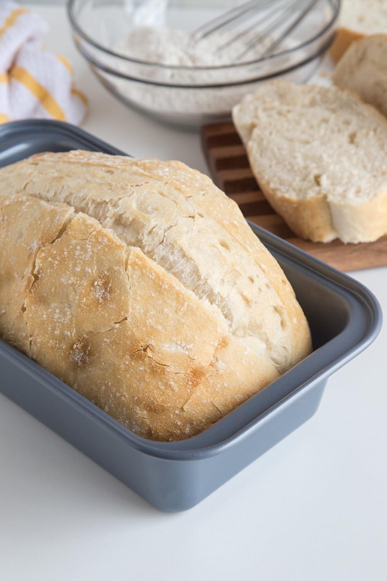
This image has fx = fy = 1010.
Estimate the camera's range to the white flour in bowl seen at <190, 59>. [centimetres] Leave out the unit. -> 87.5
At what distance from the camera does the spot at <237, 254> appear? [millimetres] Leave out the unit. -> 620
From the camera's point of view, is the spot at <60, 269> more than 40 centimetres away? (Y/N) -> Y
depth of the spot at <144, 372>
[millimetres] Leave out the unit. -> 589
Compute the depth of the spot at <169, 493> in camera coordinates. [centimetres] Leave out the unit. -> 59.1
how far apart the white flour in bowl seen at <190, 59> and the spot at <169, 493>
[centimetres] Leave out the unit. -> 42.9
